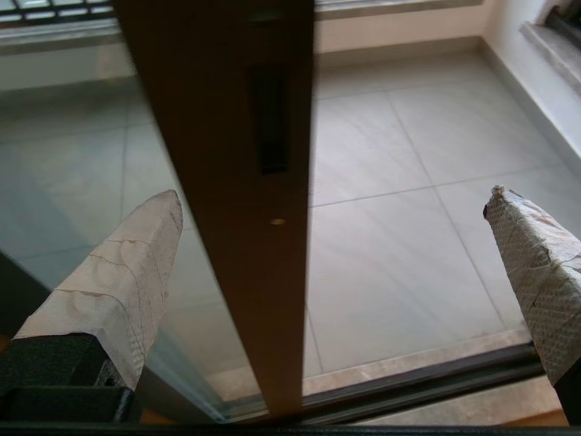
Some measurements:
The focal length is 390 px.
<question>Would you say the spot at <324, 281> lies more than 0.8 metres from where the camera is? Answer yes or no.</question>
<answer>Yes.</answer>
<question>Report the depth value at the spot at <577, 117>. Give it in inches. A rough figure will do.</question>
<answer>About 61 inches.</answer>
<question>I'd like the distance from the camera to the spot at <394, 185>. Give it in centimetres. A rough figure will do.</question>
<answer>I'd estimate 156 centimetres.</answer>
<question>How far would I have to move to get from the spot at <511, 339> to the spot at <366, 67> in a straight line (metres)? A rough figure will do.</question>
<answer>About 1.40 metres, straight-line.</answer>
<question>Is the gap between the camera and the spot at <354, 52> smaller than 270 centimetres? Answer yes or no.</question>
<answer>Yes.</answer>
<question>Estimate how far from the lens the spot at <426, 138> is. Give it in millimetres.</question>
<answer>1705 millimetres.</answer>
